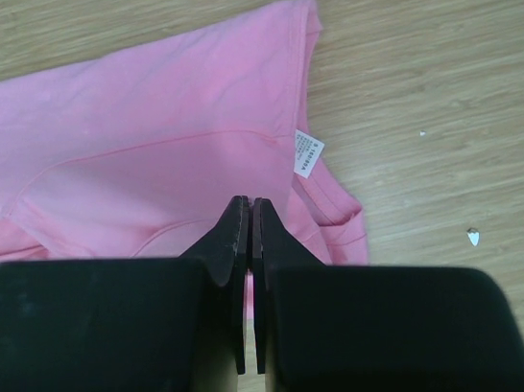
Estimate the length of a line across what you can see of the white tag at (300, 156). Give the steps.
Real size ≈ 2.8 cm
Endpoints: (294, 170), (310, 137)
Size in pixels = √((310 - 294)² + (170 - 137)²) = 37 px
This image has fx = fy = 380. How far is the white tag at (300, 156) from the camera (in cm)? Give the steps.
Depth = focal length × real size / size in pixels = 380 × 2.8 / 37 = 28.8 cm
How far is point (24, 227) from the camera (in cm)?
29.1
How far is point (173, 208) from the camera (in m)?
0.287
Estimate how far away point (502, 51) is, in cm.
28.9
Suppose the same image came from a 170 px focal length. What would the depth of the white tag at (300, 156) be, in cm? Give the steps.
Depth = focal length × real size / size in pixels = 170 × 2.8 / 37 = 12.9 cm
